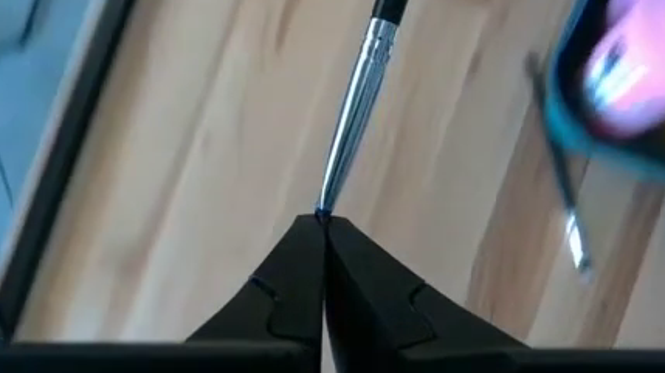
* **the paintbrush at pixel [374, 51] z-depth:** 100 millimetres
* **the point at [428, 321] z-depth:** 66 millimetres
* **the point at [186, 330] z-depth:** 371 millimetres
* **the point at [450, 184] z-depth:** 345 millimetres
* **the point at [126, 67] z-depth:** 400 millimetres
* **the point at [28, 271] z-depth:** 393 millimetres
